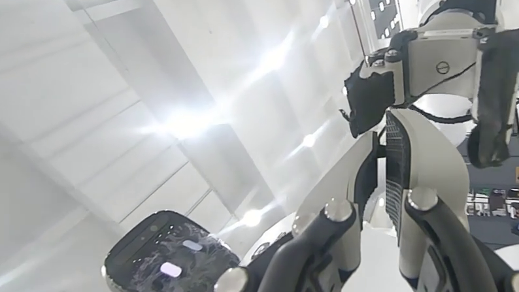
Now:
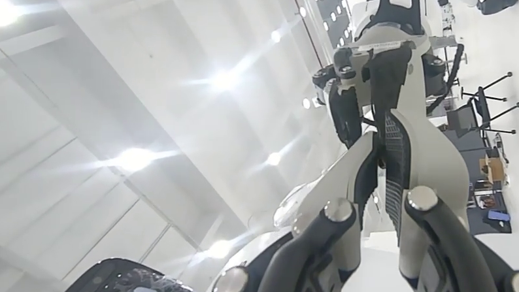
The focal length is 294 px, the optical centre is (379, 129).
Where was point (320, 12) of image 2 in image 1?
[369, 1]
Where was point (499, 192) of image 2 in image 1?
out of view
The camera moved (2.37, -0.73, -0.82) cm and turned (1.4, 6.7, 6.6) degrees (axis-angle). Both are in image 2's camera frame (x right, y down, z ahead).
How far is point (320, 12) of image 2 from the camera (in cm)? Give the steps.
In image 1: (369, 1)
Lens distortion: small
With the camera's turn undone = (369, 1) rotated by (-1.4, -6.7, -6.6) degrees = (320, 12)
Disparity in x = 320 - 320 = 0 px, too small to triangulate
Estimated depth: about 701.2 cm
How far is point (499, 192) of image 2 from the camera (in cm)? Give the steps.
In image 1: out of view, so can't triangulate
Estimated depth: about 495.7 cm
